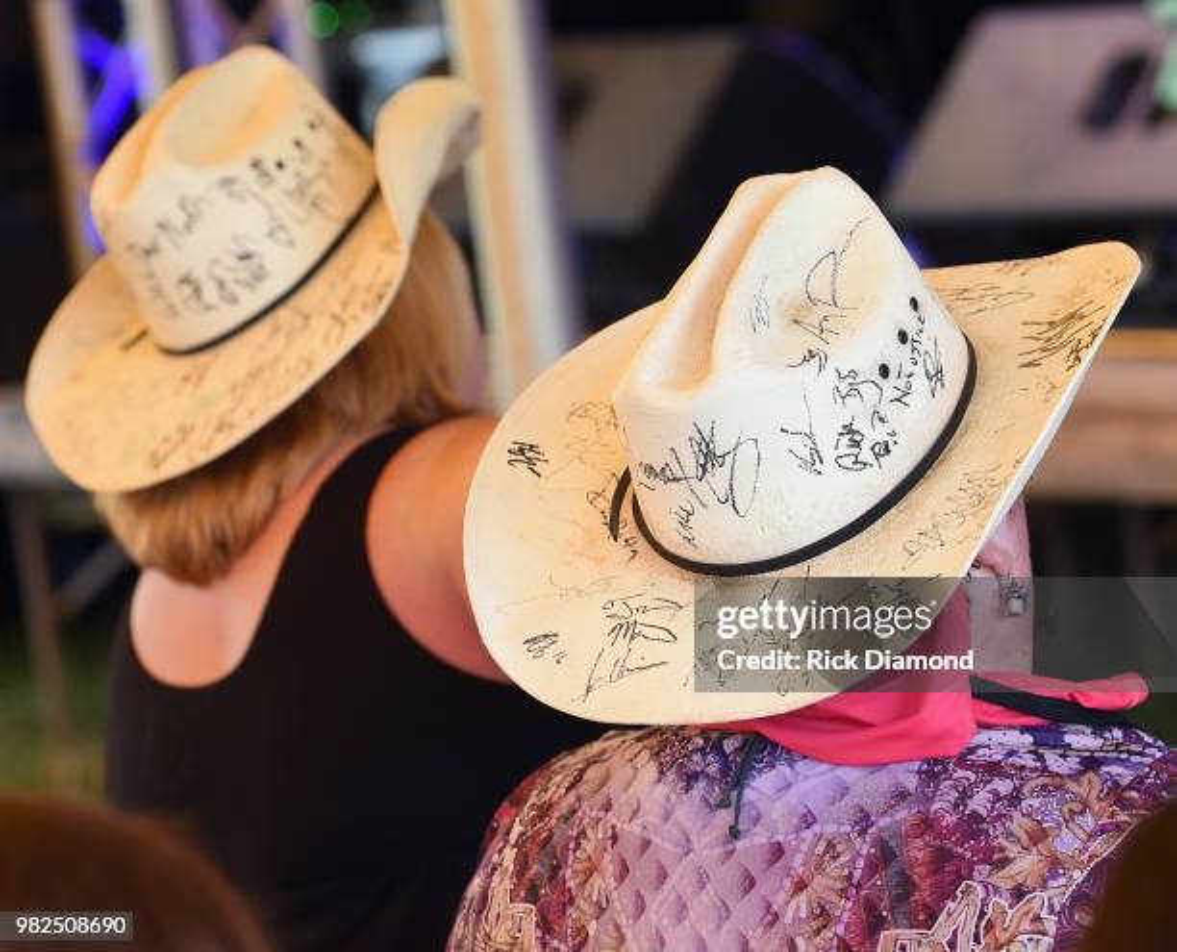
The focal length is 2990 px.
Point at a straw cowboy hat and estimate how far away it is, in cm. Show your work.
Pixel: (766, 441)
Endpoints: (477, 620), (1118, 245)
Size in the image = √((1118 − 477)² + (620 − 245)²) = 743 px
Actual size ≈ 34.7 cm
Depth = focal length × actual size / size in the image = 2990 × 34.7 / 743 = 139.6 cm
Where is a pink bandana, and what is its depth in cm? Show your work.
Pixel: (935, 693)
Endpoints: (724, 727), (1139, 677)
Size in the image = √((1139 − 724)² + (727 − 677)²) = 418 px
Actual size ≈ 19.2 cm
Depth = focal length × actual size / size in the image = 2990 × 19.2 / 418 = 137.3 cm
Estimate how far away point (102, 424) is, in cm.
193.3
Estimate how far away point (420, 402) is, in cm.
184.1
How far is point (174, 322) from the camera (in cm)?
188.6
